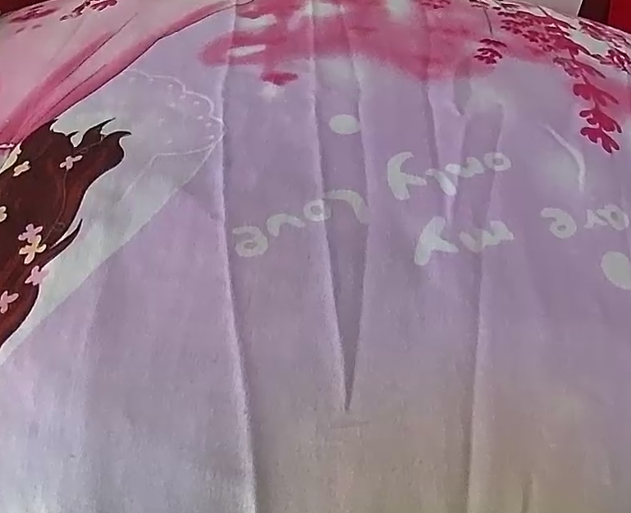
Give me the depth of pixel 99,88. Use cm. roughly 25.6 cm
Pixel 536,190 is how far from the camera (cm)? roughly 20.9 cm
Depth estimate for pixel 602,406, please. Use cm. roughly 15.0 cm
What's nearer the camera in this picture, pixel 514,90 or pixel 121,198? pixel 121,198
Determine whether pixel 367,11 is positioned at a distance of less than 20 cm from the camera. no
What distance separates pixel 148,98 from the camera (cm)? roughly 24.7 cm
